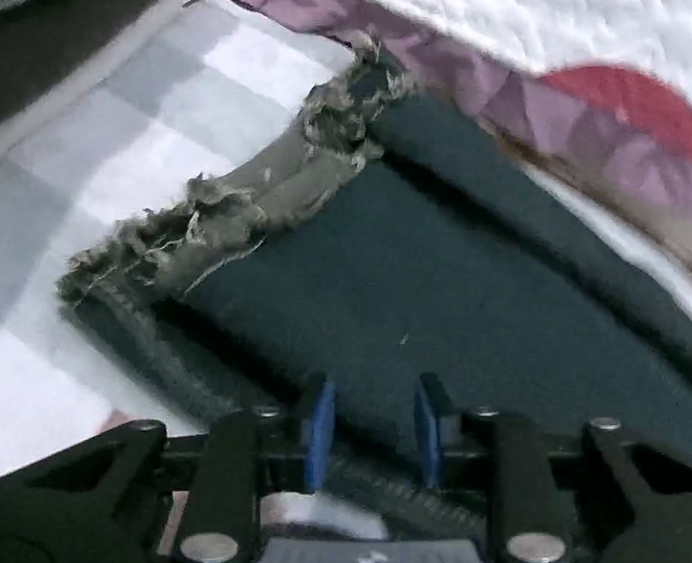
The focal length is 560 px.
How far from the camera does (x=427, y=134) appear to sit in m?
0.310

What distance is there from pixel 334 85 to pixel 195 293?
170 mm

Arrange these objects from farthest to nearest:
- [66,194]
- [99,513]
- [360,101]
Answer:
1. [360,101]
2. [66,194]
3. [99,513]

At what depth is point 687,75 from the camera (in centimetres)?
31.8

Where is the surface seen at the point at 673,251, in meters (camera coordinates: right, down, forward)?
(0.267, -0.023, 0.405)

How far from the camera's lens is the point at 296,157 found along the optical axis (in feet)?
0.913

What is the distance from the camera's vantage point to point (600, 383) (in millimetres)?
263

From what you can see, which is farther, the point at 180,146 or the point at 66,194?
the point at 180,146

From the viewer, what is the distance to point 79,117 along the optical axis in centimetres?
24.0

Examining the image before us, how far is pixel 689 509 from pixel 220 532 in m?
0.064

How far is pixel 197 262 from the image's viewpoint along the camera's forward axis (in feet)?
0.691

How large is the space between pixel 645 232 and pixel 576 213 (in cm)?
11.0

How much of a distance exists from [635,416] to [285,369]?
18.6 cm

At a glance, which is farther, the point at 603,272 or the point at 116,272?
the point at 603,272

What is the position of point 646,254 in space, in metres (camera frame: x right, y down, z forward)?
(0.227, -0.019, 0.385)

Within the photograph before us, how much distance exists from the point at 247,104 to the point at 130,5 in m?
0.093

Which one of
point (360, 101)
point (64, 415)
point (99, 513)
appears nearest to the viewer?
point (99, 513)

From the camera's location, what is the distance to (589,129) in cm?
36.6

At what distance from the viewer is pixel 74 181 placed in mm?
221

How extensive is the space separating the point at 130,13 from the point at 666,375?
34.3 centimetres

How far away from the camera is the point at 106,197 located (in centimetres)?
22.4

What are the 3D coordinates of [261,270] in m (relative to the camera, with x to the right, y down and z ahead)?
(-0.033, -0.004, 0.222)

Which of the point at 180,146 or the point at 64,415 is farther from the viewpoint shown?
the point at 180,146
